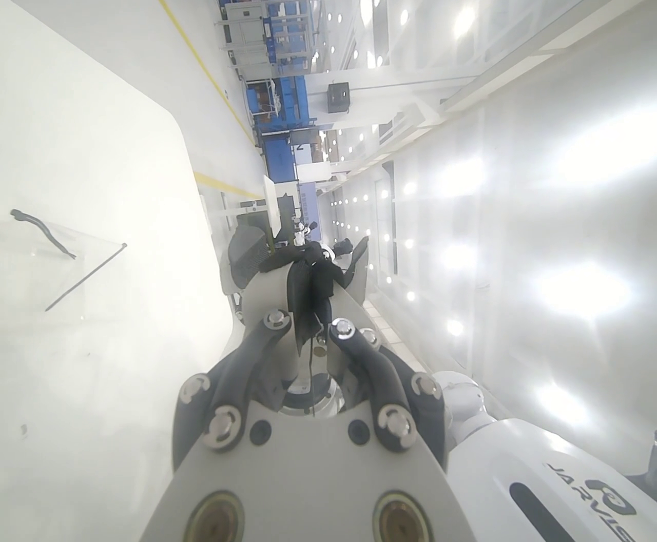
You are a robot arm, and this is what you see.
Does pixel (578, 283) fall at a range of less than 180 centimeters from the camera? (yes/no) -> No
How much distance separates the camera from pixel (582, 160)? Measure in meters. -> 4.13 meters
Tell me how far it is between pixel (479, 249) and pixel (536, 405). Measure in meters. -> 3.77 meters
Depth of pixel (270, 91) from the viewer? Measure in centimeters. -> 553 centimeters
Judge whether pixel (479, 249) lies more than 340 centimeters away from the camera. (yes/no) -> Yes
